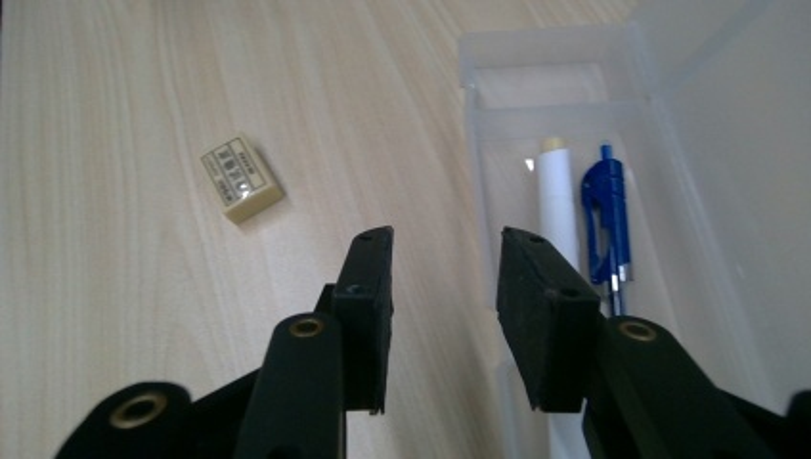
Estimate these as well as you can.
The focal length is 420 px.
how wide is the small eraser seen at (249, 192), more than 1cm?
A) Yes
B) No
A

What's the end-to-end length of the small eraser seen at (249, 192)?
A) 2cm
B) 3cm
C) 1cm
B

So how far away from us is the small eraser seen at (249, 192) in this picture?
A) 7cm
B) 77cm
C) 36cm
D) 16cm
D

